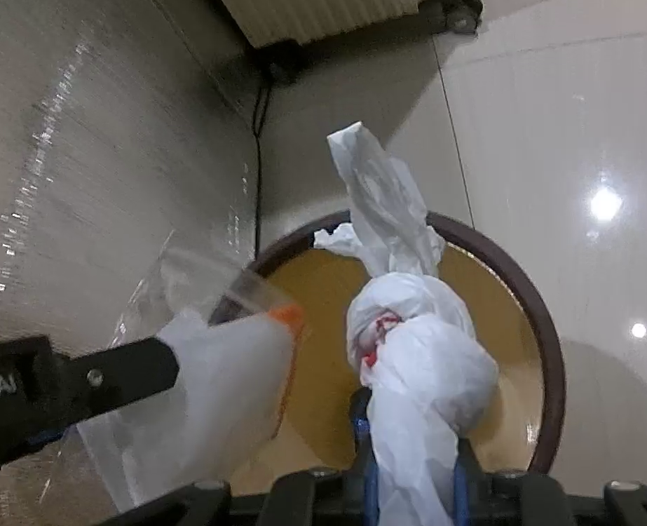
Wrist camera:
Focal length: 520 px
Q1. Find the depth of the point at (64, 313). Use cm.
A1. 36.2

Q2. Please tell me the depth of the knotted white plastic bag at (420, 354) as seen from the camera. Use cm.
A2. 12.9

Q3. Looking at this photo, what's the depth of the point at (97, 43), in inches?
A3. 17.7

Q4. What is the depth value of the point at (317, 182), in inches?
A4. 28.6

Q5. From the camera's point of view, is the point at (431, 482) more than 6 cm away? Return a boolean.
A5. true

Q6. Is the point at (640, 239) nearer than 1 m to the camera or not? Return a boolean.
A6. true

